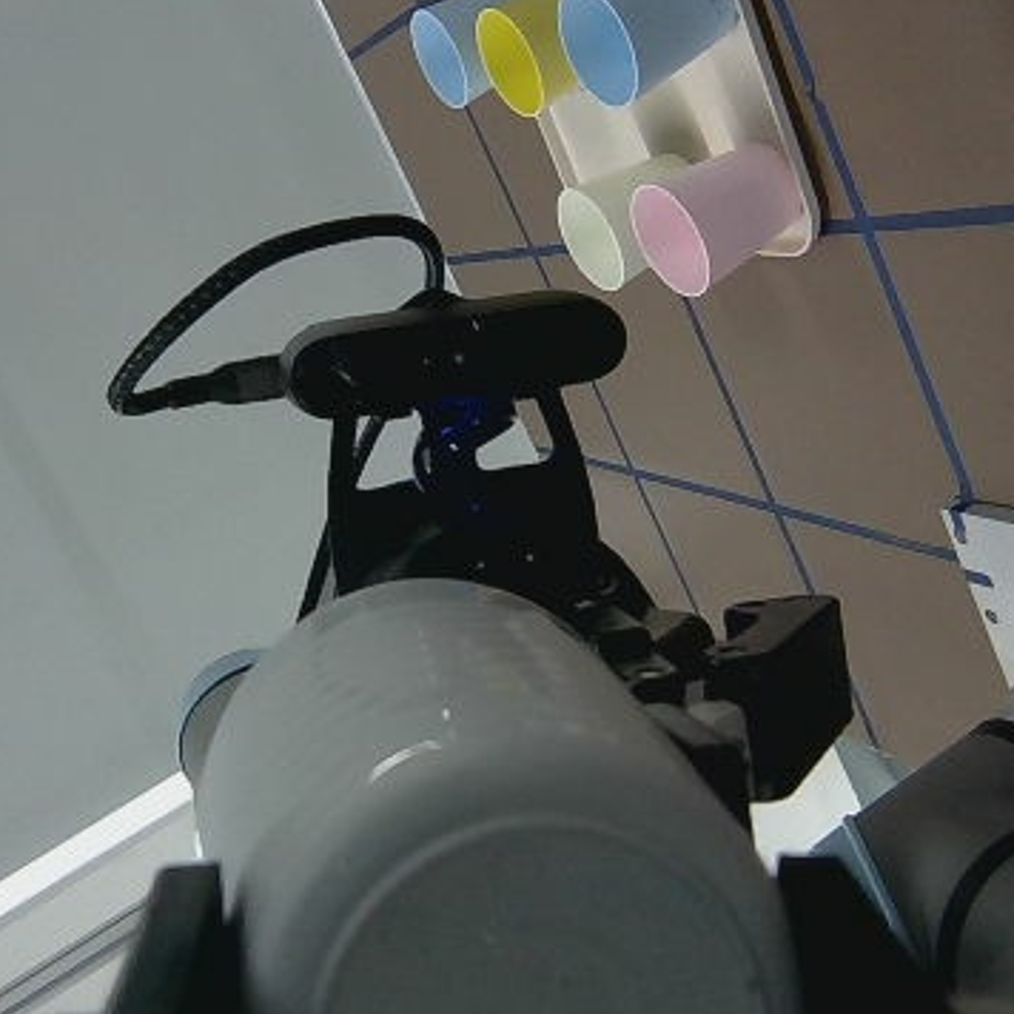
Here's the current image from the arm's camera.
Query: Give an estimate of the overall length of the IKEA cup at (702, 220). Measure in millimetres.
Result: 99 mm
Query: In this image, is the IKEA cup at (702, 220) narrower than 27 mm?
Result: no
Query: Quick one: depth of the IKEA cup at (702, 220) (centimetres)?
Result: 77.4 cm
